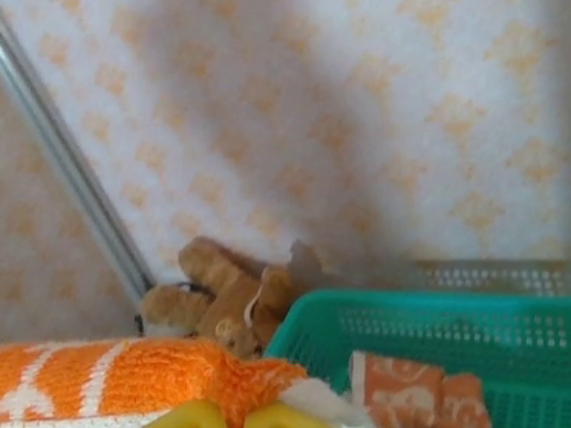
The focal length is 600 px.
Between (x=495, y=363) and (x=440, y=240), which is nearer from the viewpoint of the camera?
(x=495, y=363)

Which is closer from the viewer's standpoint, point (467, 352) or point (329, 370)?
point (467, 352)

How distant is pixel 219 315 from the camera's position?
0.822 metres

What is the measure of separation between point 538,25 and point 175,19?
38.9cm

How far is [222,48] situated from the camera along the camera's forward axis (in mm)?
694

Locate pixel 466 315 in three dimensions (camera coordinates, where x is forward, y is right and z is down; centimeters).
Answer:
(67.0, 19.6, 11.1)

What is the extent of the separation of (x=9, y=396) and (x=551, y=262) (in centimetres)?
66.9

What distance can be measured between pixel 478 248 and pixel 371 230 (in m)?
0.130

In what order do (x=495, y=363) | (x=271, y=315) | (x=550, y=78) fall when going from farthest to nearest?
1. (x=271, y=315)
2. (x=495, y=363)
3. (x=550, y=78)

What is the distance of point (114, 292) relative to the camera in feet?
3.264

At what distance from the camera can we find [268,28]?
65.5cm

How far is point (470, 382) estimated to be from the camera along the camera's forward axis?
641 millimetres

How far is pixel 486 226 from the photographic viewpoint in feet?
2.301

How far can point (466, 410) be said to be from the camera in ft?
2.029

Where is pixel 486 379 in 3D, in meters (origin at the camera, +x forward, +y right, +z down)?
(0.693, 0.225, 0.187)

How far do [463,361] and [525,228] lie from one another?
0.165 meters

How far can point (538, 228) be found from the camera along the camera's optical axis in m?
0.675

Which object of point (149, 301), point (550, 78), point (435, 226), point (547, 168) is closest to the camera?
point (550, 78)

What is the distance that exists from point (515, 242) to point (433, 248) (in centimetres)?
9.4

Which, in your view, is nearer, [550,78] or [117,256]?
[550,78]

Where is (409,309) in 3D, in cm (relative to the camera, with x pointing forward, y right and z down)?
(69.9, 14.1, 10.9)

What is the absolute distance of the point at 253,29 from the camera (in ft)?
2.175

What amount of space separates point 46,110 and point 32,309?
0.295 metres
